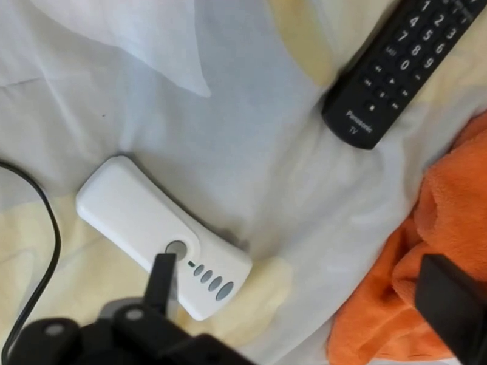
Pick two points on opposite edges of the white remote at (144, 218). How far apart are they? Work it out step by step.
Actual size ~ 13.0 cm
Endpoints: (93, 173), (232, 297)
Size in the image = sqrt((232 - 93)**2 + (297 - 173)**2) = 186 px
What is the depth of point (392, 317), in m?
0.370
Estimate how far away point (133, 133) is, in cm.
28.0
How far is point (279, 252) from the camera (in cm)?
34.6
